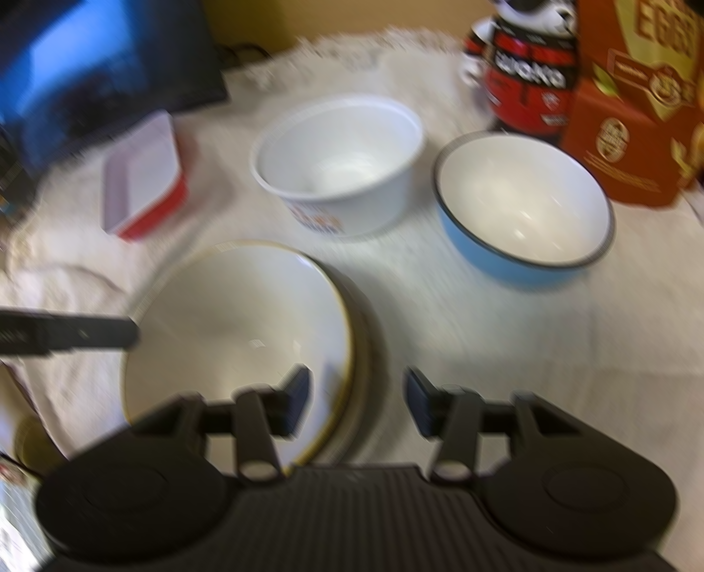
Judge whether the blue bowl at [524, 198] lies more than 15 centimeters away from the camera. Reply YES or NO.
YES
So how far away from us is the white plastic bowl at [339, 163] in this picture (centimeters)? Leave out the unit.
34.2
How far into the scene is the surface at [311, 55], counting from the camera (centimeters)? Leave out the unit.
33.6
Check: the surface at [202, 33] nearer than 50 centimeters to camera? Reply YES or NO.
YES
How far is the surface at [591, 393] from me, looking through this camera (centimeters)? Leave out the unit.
19.0
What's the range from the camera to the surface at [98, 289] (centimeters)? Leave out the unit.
29.2
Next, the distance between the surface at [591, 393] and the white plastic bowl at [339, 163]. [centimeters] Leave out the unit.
32.6
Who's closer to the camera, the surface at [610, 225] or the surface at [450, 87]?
surface at [610, 225]
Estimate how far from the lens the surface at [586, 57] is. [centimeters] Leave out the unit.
17.8
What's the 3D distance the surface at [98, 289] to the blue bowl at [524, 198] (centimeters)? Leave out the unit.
45.4
